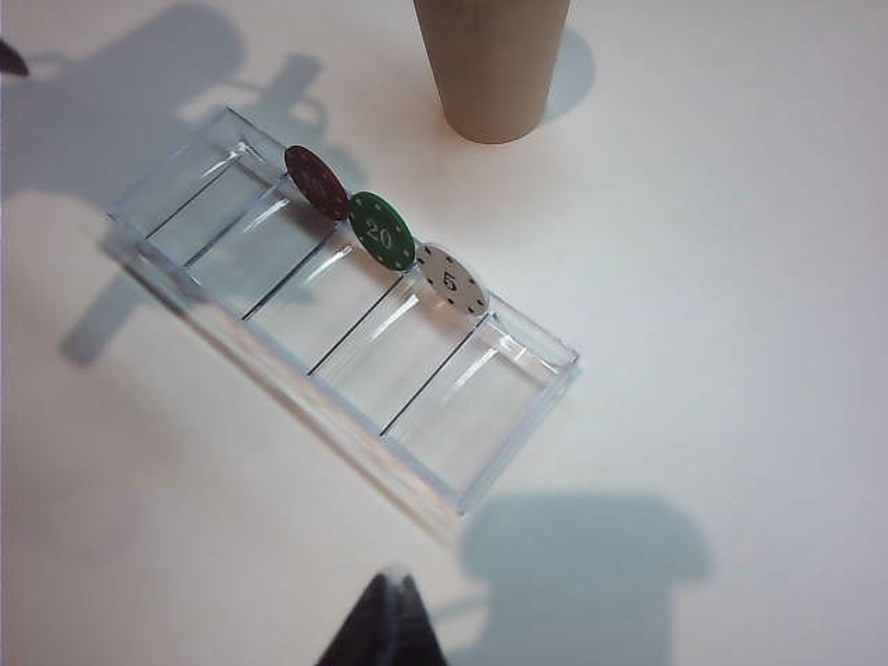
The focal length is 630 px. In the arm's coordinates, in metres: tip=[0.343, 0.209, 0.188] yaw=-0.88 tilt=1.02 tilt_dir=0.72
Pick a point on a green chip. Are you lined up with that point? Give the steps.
Green chip: pixel (380, 229)
Spot straight below the gripper: (450, 619)
Offset right in the picture ≈ -0.032 m
Offset up in the picture ≈ 0.150 m
Picture right, in the arm's axes = (cos(yaw), sin(yaw)) = (cos(-0.88), sin(-0.88)) = (0.637, -0.771)
Picture up, in the arm's axes = (-sin(yaw), cos(yaw)) = (0.771, 0.637)
Move = offset right × picture right + offset up × picture up = -0.032 × (0.637, -0.771) + 0.150 × (0.771, 0.637) = (0.095, 0.120) m
New position = tip + move = (0.343, 0.209) + (0.095, 0.120) = (0.438, 0.329) m
Distance to move = √(0.095² + 0.120²) = 0.153 m
Lined up (within 0.02 m)? 0.153 ≥ 0.02, so no
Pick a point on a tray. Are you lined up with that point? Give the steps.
Tray: pixel (426, 391)
Spot straight below the gripper: (450, 619)
Offset right in the picture ≈ -0.012 m
Offset up in the picture ≈ 0.086 m
Picture right, in the arm's axes = (cos(yaw), sin(yaw)) = (cos(-0.88), sin(-0.88)) = (0.637, -0.771)
Picture up, in the arm's axes = (-sin(yaw), cos(yaw)) = (0.771, 0.637)
Move = offset right × picture right + offset up × picture up = -0.012 × (0.637, -0.771) + 0.086 × (0.771, 0.637) = (0.059, 0.064) m
New position = tip + move = (0.343, 0.209) + (0.059, 0.064) = (0.402, 0.273) m
Distance to move = √(0.059² + 0.064²) = 0.087 m
Lined up (within 0.02 m)? 0.087 ≥ 0.02, so no
